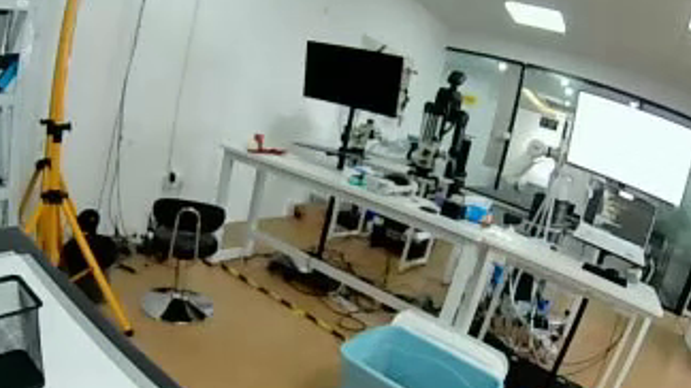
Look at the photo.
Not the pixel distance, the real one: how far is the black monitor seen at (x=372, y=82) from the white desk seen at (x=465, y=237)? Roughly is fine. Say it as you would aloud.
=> Forty-three inches.
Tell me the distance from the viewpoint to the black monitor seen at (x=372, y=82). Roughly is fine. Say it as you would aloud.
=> Ninety inches.
